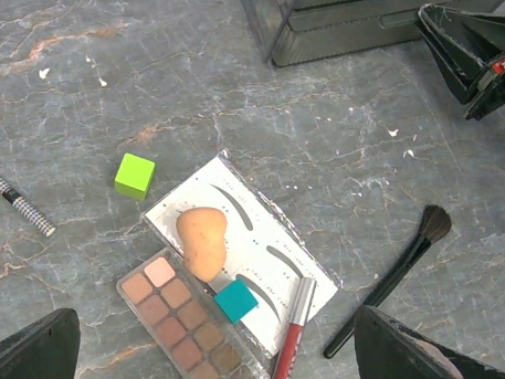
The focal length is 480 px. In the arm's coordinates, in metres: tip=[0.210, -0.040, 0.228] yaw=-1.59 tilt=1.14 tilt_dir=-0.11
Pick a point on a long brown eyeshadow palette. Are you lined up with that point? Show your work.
Long brown eyeshadow palette: pixel (172, 305)
Spot straight below the gripper: (161, 353)
Gap right in the picture ≈ 0.008 m
Gap up in the picture ≈ 0.036 m
Picture right, in the arm's axes = (cos(yaw), sin(yaw)) = (cos(-1.59), sin(-1.59)) = (-0.019, -1.000)
Picture up, in the arm's axes = (-sin(yaw), cos(yaw)) = (1.000, -0.019)
Move = gap right × picture right + gap up × picture up = 0.008 × (-0.019, -1.000) + 0.036 × (1.000, -0.019) = (0.036, -0.009) m
Goal = tip + move = (0.210, -0.040) + (0.036, -0.009) = (0.246, -0.049) m
Length of the move = √(0.036² + (-0.009)²) = 0.037 m
Lined up (within 0.02 m)? 0.037 ≥ 0.02, so no
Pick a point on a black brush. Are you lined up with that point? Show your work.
Black brush: pixel (435, 220)
Spot straight below the gripper: (161, 353)
Gap right in the picture ≈ 0.242 m
Gap up in the picture ≈ 0.117 m
Picture right, in the arm's axes = (cos(yaw), sin(yaw)) = (cos(-1.59), sin(-1.59)) = (-0.019, -1.000)
Picture up, in the arm's axes = (-sin(yaw), cos(yaw)) = (1.000, -0.019)
Move = gap right × picture right + gap up × picture up = 0.242 × (-0.019, -1.000) + 0.117 × (1.000, -0.019) = (0.112, -0.244) m
Goal = tip + move = (0.210, -0.040) + (0.112, -0.244) = (0.322, -0.284) m
Length of the move = √(0.112² + (-0.244)²) = 0.268 m
Lined up (within 0.02 m)? 0.268 ≥ 0.02, so no
